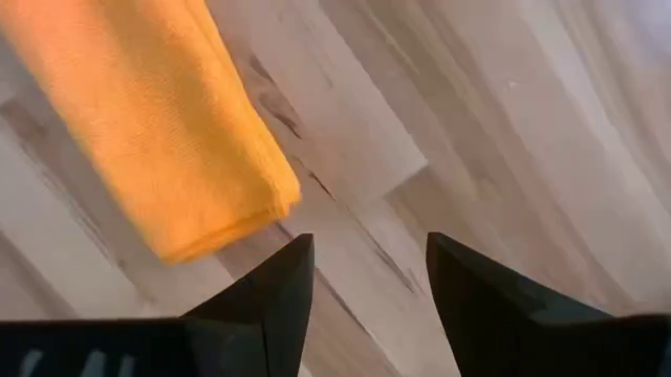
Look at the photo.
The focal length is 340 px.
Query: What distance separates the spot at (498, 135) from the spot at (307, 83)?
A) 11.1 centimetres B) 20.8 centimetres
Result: A
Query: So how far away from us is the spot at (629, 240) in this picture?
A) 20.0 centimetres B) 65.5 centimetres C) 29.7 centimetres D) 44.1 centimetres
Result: A
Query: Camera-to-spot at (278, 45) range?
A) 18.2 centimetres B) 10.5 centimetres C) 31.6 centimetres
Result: A
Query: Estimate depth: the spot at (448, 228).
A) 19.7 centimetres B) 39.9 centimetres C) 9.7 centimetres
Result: A
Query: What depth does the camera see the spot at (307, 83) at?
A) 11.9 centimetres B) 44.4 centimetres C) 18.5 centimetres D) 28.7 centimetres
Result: C
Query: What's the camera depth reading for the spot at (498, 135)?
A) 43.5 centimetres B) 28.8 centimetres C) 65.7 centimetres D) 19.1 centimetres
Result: D
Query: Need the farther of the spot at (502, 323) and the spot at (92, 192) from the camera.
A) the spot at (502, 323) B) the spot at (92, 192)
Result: B
